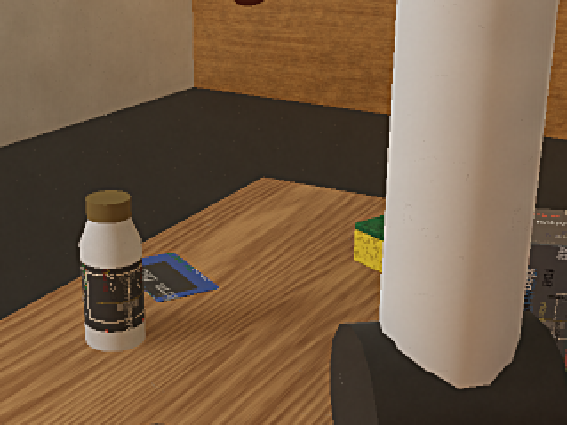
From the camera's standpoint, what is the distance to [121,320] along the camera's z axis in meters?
0.62

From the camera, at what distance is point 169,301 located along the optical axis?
0.71m

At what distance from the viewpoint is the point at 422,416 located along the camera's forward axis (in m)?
0.36

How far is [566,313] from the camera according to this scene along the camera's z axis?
0.63 meters

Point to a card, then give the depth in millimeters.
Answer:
(173, 278), 747 millimeters

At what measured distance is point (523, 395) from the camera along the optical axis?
36.6 centimetres

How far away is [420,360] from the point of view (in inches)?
14.28

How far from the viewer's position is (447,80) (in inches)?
12.81

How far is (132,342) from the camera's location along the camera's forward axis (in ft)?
2.08
